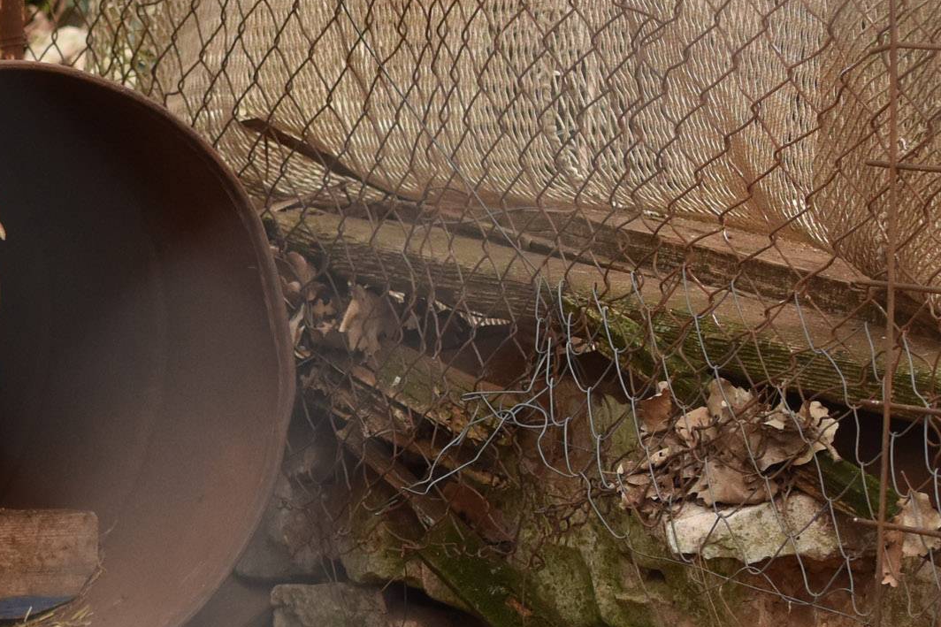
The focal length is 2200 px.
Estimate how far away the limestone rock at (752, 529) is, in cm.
352.5
